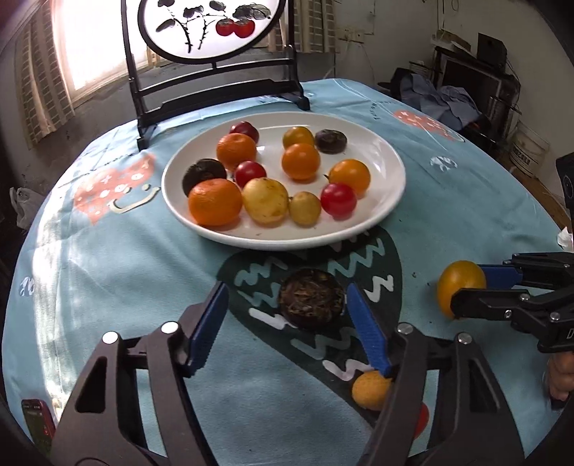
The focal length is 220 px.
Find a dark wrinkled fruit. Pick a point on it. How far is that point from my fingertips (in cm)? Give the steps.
Where the fingertips would meet: pixel (286, 285), depth: about 13.1 cm
Dark wrinkled fruit: pixel (311, 302), depth: about 12.6 cm
Forward = object depth - fingertip depth = 12.6 - 13.1 = -0.5 cm
Right of the fingertips: about 1.5 cm
Down from the fingertips: about 1.0 cm
Straight-line distance = sqrt(forward^2 + right^2 + down^2) = sqrt((-0.5)^2 + 1.5^2 + 1.0^2) = 1.9 cm
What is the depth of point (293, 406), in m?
0.098
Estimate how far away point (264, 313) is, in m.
0.135
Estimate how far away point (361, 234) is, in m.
0.183
